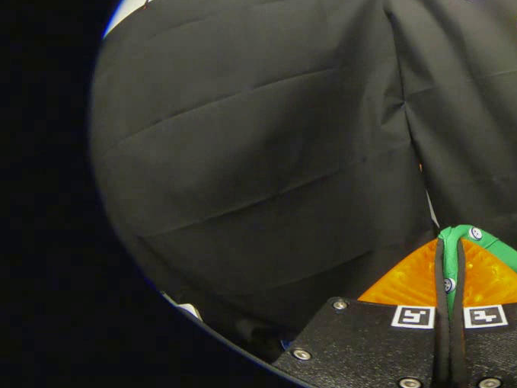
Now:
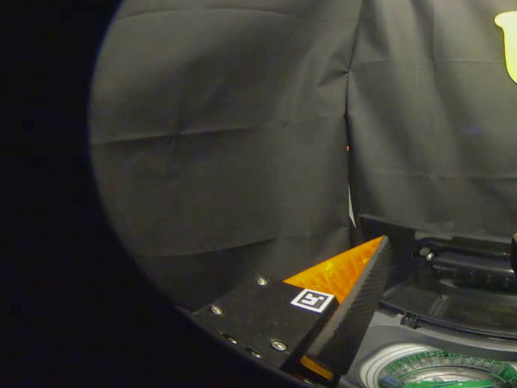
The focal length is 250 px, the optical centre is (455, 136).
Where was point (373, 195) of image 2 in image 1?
[449, 201]
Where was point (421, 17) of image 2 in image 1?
[451, 36]
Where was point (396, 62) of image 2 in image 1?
[442, 85]
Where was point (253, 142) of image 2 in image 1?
[342, 181]
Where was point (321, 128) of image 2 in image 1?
[395, 155]
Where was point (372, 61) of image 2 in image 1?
[421, 89]
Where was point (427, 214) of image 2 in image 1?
[495, 210]
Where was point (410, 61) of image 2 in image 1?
[454, 82]
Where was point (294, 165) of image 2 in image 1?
[381, 190]
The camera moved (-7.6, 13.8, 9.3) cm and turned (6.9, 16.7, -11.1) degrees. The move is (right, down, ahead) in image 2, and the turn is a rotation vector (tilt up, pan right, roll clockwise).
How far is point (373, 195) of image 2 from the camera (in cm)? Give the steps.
In image 1: (449, 201)
Lens distortion: too large to triangulate
Depth by eye: about 72.9 cm
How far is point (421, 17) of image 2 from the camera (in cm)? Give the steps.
In image 1: (451, 36)
Lens distortion: too large to triangulate
Depth by eye: about 77.0 cm
